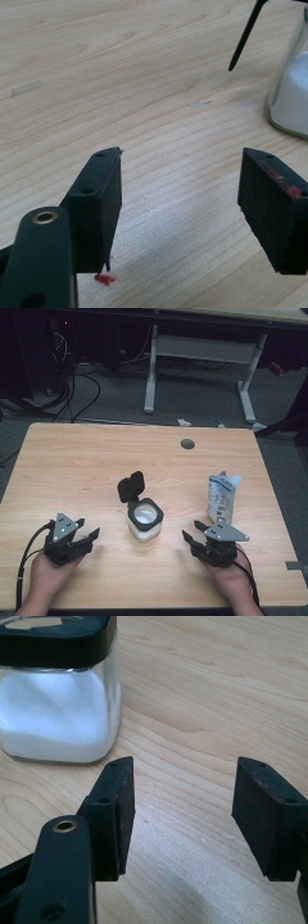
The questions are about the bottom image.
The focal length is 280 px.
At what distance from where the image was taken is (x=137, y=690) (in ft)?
0.79

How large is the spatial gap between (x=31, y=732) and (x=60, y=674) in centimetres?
4.3

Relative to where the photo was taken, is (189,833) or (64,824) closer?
(64,824)

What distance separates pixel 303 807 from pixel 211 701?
0.583 ft

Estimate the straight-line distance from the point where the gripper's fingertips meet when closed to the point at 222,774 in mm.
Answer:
74

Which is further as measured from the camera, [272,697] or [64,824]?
[272,697]

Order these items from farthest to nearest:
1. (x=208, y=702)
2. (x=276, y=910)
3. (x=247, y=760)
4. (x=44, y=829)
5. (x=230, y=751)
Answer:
(x=208, y=702)
(x=230, y=751)
(x=276, y=910)
(x=247, y=760)
(x=44, y=829)

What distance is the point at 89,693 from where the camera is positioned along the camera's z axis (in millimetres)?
149

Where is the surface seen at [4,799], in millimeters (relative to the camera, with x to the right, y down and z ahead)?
(-84, 16, 159)

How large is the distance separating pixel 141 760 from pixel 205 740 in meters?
0.05

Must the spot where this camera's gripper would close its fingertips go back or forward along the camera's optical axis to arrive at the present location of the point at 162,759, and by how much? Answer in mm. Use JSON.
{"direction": "forward", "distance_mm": 74}

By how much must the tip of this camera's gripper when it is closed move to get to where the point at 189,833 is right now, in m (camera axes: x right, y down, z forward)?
(0.007, 0.027, 0.036)

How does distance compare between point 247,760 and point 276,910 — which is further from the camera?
point 276,910

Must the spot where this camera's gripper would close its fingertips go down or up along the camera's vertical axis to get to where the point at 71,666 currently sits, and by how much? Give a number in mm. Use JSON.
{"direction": "up", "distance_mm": 53}

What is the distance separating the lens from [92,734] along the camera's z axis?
16.5 cm

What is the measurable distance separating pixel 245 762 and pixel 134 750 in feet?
0.34

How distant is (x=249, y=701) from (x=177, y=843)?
0.498 ft

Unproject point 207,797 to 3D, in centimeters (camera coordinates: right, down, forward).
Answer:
(3.2, 1.6, 16.5)

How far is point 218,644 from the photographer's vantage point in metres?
0.31

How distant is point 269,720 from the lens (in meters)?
0.22

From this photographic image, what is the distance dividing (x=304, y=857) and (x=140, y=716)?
0.17 m

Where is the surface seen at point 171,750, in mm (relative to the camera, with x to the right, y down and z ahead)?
(12, -14, 192)

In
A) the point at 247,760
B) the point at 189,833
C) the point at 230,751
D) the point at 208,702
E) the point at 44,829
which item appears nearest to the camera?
the point at 44,829

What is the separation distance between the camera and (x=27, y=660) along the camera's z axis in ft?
0.41

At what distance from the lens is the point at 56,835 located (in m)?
0.07

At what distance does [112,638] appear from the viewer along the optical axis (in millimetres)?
143

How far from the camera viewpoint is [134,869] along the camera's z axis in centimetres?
13.4
